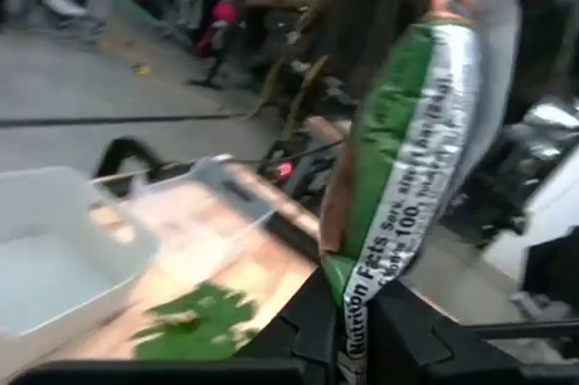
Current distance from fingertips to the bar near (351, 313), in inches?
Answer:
1.0 inches
